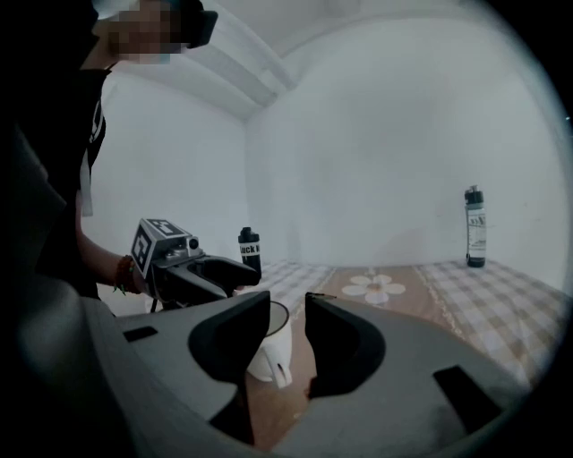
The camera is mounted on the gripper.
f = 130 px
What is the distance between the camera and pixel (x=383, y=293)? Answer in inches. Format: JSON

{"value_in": 11.1}

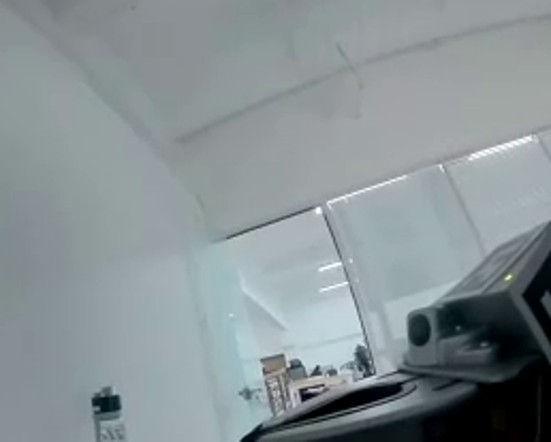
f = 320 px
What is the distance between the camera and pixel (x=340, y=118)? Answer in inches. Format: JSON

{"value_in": 119.2}

